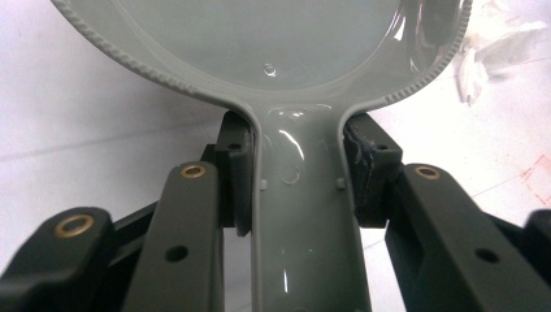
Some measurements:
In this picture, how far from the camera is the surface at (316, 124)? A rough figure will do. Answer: 4 in
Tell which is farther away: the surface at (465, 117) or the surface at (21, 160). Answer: the surface at (465, 117)
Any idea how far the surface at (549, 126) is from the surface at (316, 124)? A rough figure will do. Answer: 10 in
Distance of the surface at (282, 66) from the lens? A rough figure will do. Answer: 5 in
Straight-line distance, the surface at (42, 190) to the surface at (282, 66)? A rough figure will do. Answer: 4 in
